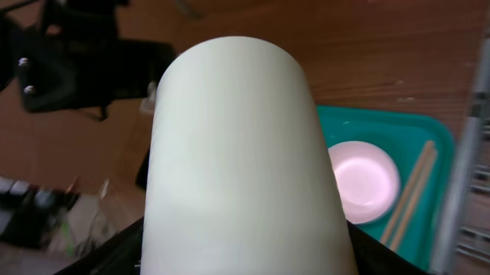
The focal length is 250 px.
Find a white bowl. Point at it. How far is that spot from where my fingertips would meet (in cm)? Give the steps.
Where the fingertips would meet: at (242, 227), depth ≈ 9.5 cm
White bowl: at (363, 164), depth ≈ 37.9 cm
Forward = object depth − fingertip depth = 37.9 − 9.5 = 28.4 cm
Right of the fingertips ≈ 18.5 cm
Down from the fingertips ≈ 0.9 cm
Distance = √(forward² + right² + down²) = √(28.4² + 18.5² + 0.9²) = 33.9 cm
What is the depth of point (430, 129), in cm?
36.1
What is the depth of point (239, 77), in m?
0.083
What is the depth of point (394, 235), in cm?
34.1
